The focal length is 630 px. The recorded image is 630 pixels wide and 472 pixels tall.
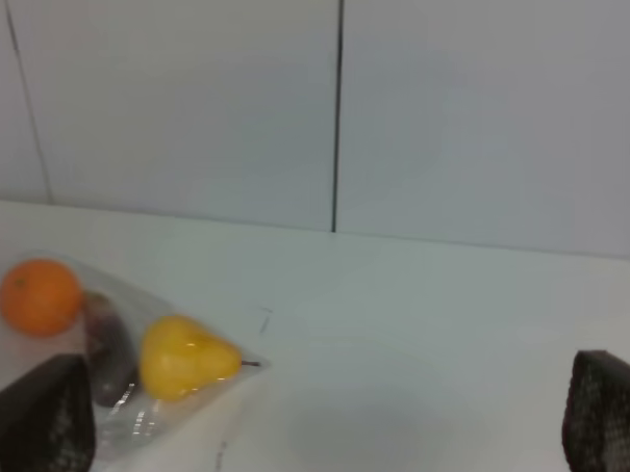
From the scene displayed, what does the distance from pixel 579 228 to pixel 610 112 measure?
0.14 m

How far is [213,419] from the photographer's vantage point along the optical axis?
0.55 meters

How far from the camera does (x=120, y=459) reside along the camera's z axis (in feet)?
1.70

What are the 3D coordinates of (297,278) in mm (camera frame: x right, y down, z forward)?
(-20, 48, 715)

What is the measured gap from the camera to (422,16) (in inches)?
24.50

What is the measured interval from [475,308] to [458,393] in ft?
0.40

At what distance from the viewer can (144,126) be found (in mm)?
762

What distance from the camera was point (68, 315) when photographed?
61.9cm

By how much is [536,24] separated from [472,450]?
15.61 inches

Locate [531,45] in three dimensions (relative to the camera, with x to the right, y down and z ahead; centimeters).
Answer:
(21.0, -18.6, 61.9)

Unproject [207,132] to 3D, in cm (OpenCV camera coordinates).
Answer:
(-12.8, -12.4, 74.8)

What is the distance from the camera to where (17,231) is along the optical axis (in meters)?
0.81

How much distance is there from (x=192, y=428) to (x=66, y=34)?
464mm

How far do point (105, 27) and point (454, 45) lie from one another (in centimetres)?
37.9

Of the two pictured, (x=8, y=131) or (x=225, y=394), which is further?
(x=8, y=131)

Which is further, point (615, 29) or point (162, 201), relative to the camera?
point (162, 201)

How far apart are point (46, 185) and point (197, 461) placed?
496 mm

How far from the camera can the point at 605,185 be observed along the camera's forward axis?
68.6cm

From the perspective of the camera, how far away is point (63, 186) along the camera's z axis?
843 millimetres

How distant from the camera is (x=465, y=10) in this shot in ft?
2.01

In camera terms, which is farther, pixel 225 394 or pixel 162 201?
pixel 162 201
